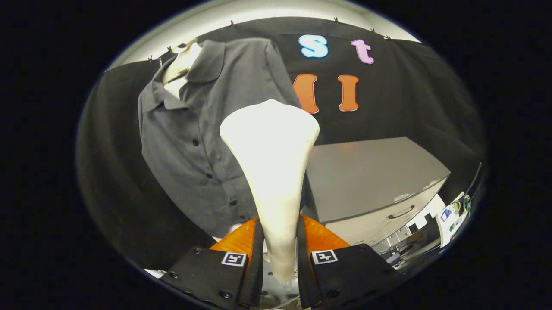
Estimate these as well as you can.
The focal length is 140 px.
### Give me the depth of the white garment steamer @ (271, 172). Answer in inches.
Approximately 4.9 inches.

### Estimate the camera's range to the surface at (275, 79). Answer in inches.
9.9 inches from the camera.

### Any idea how far the grey cabinet @ (371, 172) is from the dark grey button-up shirt @ (198, 142) in inches?
About 19.8 inches, straight-line.

### What depth does the camera see the grey cabinet @ (371, 172) at in inches?
15.1 inches or so.

### Is the dark grey button-up shirt @ (198, 142) nearer than 7 inches to the camera or not? Answer yes or no.
no

